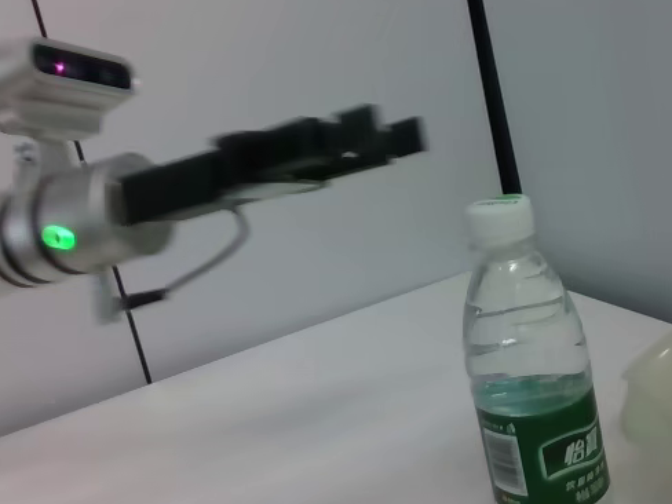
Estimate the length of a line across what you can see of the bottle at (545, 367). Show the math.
True size: about 5.7 cm
Endpoints: (472, 382), (588, 359)
Size in pixels = sqrt((588 - 472)^2 + (382 - 359)^2) = 118 px
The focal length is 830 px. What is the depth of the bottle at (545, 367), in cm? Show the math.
Distance = focal length * true size / size in pixels = 830 * 5.7 / 118 = 40.1 cm
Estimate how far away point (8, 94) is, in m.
0.408
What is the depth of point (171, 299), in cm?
78.1
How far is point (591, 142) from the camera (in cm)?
74.5
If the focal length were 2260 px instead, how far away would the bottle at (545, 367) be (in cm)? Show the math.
Distance = focal length * true size / size in pixels = 2260 * 5.7 / 118 = 109.2 cm
